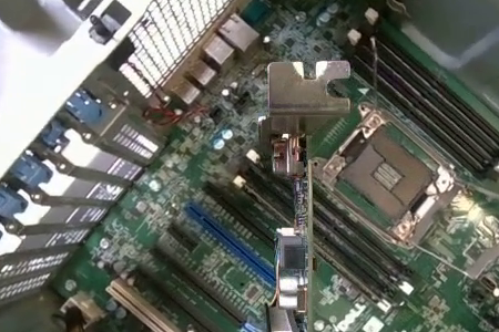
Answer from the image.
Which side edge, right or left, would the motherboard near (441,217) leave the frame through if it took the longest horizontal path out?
Left
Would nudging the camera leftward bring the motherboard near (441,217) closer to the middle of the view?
No
